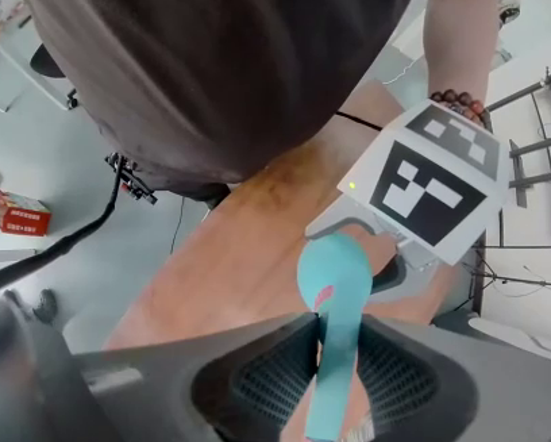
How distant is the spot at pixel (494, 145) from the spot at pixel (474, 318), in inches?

71.2 in

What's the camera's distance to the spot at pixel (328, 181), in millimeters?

420 mm

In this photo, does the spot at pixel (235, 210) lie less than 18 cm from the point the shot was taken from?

No

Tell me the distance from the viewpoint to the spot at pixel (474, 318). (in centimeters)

99.3 cm

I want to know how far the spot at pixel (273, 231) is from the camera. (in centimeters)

40.3 cm

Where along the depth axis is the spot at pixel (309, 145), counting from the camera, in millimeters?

421 mm

